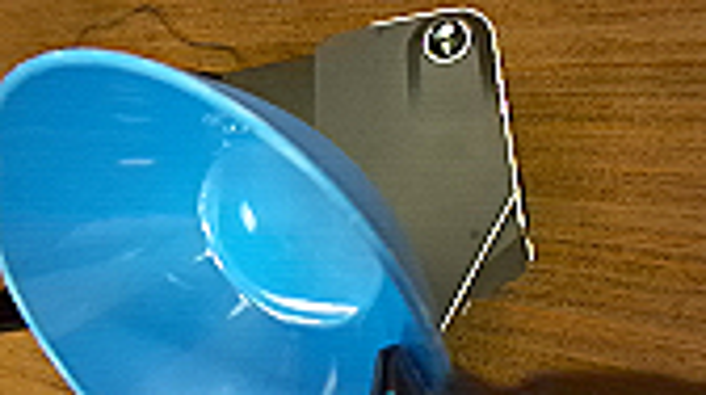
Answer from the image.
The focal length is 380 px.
Measured in 3D, the distance from the point at <422, 367> to the point at <44, 81> is 14.1 cm.
The depth at the point at <321, 224> is 16.1 cm.
From the viewpoint of this photo, the point at <422, 102> is 45.5 cm away.
The point at <208, 182> appears at a camera distance of 17.7 cm.
Looking through the camera, the point at <44, 81> is about 11.9 cm away.
The Euclidean distance from the point at <208, 182> to the point at <371, 271> measures 8.6 cm.
